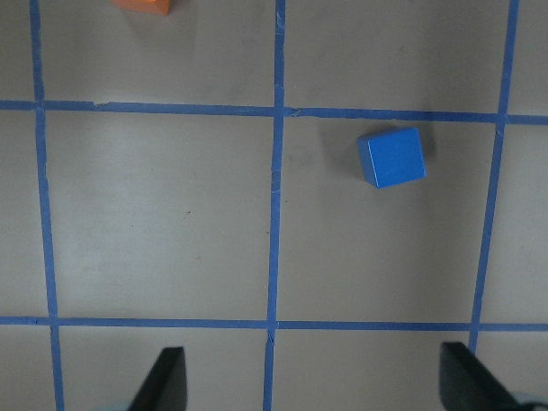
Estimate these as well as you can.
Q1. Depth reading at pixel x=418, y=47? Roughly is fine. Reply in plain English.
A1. The z-distance from the camera to pixel x=418, y=47 is 43 cm.

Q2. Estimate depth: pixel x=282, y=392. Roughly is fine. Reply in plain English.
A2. Pixel x=282, y=392 is at a depth of 50 cm.

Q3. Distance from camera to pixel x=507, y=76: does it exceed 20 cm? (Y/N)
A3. Y

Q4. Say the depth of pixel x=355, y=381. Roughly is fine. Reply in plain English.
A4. Pixel x=355, y=381 sits 50 cm from the camera.

